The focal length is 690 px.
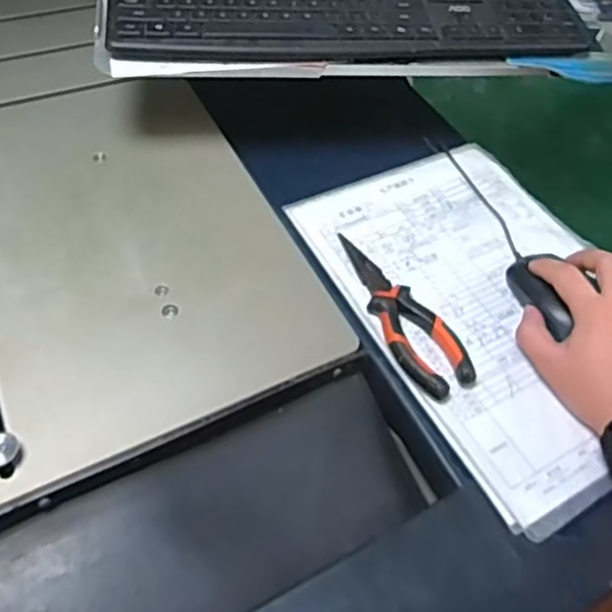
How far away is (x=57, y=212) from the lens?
56.4cm

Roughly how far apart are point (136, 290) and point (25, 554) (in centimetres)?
17.7

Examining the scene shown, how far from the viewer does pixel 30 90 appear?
66.5 cm

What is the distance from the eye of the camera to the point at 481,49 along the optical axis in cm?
59.8

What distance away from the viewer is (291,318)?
52.0cm

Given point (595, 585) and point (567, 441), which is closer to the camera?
point (595, 585)

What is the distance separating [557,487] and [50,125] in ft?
1.69

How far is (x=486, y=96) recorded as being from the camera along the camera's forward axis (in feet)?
7.21

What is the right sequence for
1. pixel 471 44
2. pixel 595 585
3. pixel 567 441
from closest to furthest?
pixel 595 585, pixel 567 441, pixel 471 44

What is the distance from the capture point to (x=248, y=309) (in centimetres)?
52.6

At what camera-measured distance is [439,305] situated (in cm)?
55.6

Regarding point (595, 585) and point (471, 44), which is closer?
point (595, 585)

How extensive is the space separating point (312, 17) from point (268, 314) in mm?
270

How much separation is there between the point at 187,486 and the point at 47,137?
13.56 inches

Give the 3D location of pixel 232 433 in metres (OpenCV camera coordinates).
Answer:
(-0.048, 0.078, 0.487)

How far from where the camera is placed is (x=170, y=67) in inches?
21.81

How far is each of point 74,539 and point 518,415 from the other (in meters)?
0.30

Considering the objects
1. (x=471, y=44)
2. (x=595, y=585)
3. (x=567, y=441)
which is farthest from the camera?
(x=471, y=44)

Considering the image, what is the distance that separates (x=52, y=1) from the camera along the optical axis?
76.1 centimetres

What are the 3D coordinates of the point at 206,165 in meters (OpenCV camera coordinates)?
(-0.091, -0.132, 0.617)

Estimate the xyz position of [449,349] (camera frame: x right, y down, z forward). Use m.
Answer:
(0.106, 0.026, 0.521)

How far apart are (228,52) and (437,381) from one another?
311 millimetres
